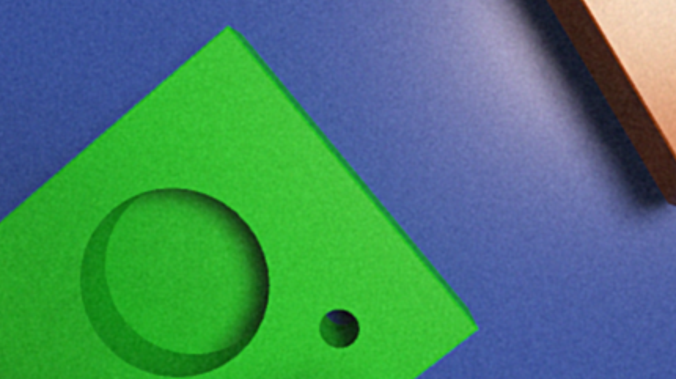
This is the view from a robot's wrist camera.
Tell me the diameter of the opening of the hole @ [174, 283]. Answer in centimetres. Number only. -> 5
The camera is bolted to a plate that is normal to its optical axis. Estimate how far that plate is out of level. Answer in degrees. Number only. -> 6
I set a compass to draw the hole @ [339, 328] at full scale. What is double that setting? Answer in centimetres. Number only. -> 1
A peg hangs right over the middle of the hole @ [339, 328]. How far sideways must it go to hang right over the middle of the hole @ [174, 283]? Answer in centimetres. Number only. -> 4
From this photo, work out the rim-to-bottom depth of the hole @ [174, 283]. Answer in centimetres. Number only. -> 2
